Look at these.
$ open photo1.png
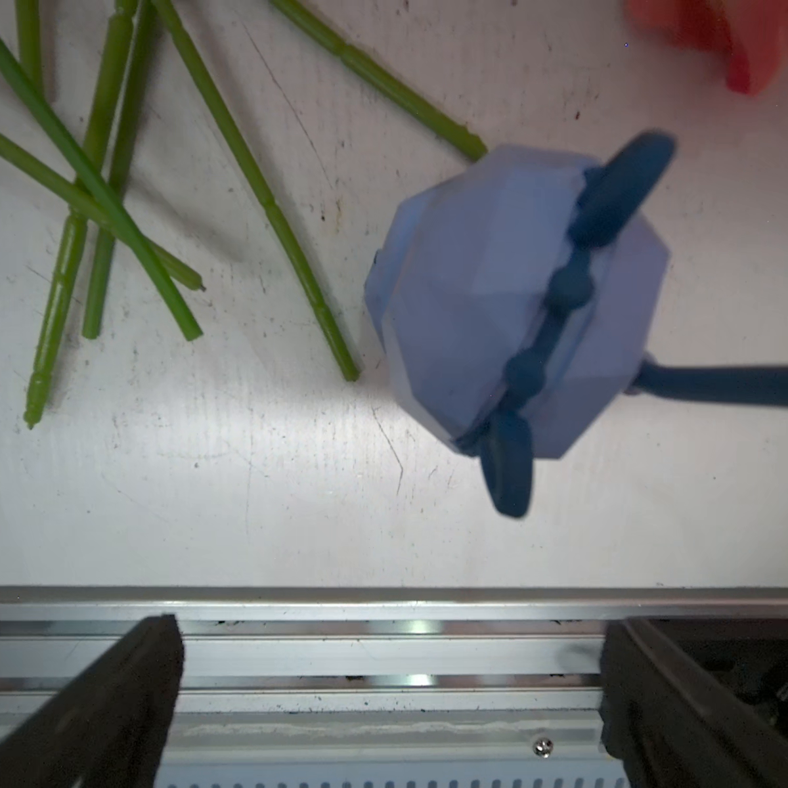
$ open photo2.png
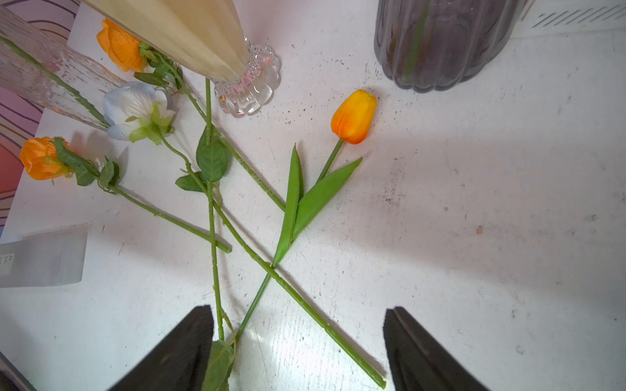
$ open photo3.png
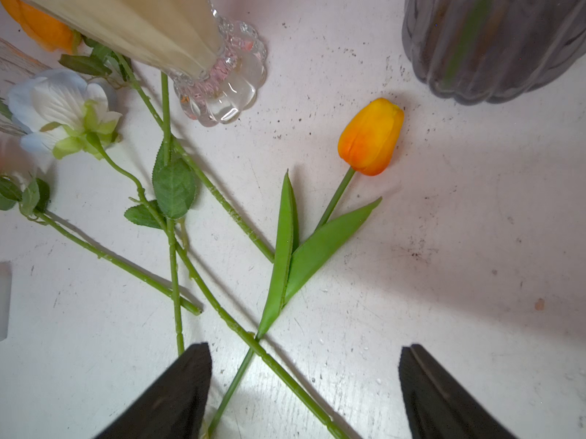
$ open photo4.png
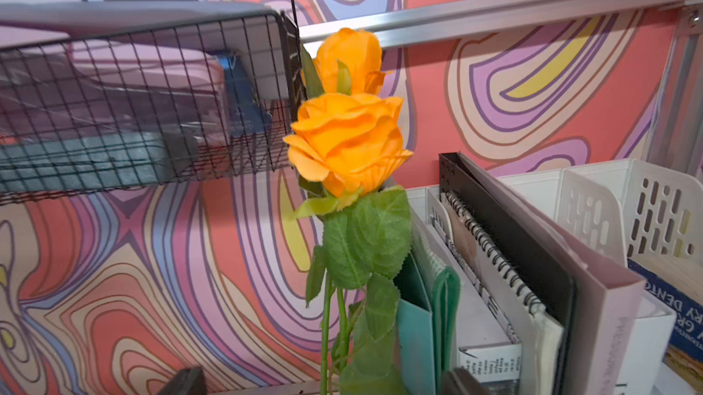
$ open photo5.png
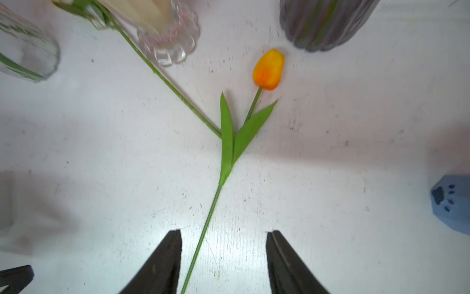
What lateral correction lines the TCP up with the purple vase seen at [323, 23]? Right 10.3 cm.
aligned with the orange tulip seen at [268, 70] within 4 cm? Nope.
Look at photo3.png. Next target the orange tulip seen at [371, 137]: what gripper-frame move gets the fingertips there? Right 3.7 cm, then up 6.2 cm, then forward 9.4 cm.
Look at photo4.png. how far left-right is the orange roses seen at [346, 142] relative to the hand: Right 0.8 cm.
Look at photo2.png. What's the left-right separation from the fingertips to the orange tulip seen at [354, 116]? Right 4.4 cm.
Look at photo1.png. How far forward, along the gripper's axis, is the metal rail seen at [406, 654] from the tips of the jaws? ~7.3 cm.
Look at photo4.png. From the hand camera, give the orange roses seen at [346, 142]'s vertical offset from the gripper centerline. Up 4.1 cm.
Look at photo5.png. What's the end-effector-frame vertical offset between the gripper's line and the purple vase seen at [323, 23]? Up 12.0 cm.
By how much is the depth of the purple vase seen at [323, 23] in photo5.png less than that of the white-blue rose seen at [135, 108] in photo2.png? 10.1 cm.
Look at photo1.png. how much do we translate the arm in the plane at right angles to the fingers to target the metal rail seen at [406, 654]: Right 0.2 cm, then down 11.0 cm.
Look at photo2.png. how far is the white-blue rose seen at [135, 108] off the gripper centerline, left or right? Left 21.5 cm.
